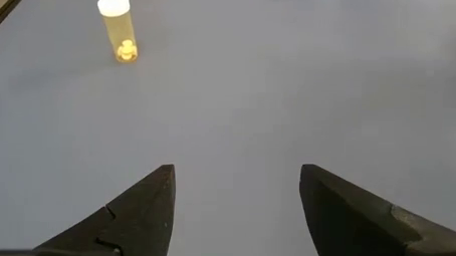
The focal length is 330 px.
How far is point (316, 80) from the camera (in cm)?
30.9
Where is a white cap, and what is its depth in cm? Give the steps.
Location: (112, 3)
Edge pixels: (97, 5), (129, 5)
Apparent size = 129 − 97 = 32 px
Real size ≈ 2.7 cm
Depth = focal length × real size ÷ apparent size = 330 × 2.7 ÷ 32 = 27.8 cm
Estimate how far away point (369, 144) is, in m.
0.262
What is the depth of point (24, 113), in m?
0.284
